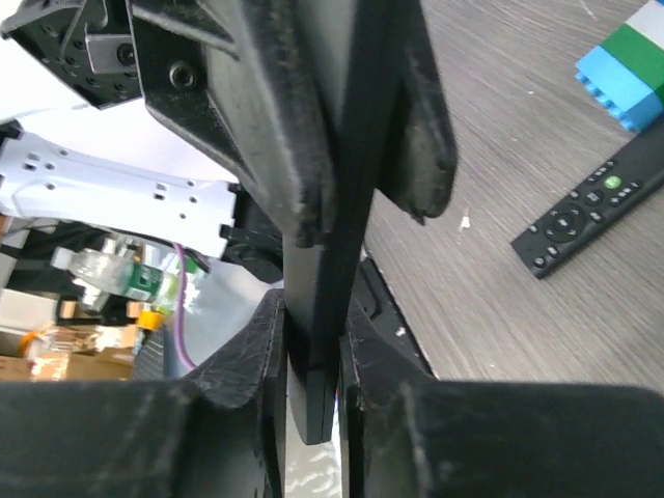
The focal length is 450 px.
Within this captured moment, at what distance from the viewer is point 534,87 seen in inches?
15.57

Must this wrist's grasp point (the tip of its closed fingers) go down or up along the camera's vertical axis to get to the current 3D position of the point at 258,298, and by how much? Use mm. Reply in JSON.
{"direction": "down", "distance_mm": 53}

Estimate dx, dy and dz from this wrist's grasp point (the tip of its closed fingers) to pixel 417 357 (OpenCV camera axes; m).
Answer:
(0.080, 0.078, 0.247)

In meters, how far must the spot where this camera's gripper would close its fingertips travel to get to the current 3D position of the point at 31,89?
0.22

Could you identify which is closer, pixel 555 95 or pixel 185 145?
pixel 555 95

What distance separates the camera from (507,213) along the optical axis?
374mm

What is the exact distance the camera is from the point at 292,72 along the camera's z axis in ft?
0.22

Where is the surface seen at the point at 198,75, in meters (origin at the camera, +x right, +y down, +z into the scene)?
(-0.034, -0.045, 0.114)

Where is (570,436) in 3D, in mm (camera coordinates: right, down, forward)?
(17, 13, 32)

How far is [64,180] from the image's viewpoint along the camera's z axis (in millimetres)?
373

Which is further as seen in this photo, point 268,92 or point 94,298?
point 94,298

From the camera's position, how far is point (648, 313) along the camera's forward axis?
0.28 metres

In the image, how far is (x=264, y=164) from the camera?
0.08 meters

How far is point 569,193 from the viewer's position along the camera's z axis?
338 mm

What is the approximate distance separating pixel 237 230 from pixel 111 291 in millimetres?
440

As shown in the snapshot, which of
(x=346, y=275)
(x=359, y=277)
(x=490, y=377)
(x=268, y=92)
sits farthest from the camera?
(x=359, y=277)

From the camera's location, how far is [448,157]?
70 millimetres

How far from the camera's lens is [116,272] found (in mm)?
734

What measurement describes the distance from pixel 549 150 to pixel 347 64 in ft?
1.16

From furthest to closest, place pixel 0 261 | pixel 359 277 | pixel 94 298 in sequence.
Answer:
pixel 94 298, pixel 0 261, pixel 359 277

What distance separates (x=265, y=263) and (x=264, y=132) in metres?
0.36

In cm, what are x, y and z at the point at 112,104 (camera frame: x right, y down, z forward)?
(-11.9, -7.8, 24.0)

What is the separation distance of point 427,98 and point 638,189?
0.28m

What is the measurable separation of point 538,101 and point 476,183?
85 millimetres

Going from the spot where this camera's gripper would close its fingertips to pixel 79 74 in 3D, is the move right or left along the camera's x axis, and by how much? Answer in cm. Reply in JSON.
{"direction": "left", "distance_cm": 12.3}

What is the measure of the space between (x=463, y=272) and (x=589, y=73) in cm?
17.7

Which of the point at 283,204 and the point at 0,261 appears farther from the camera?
the point at 0,261
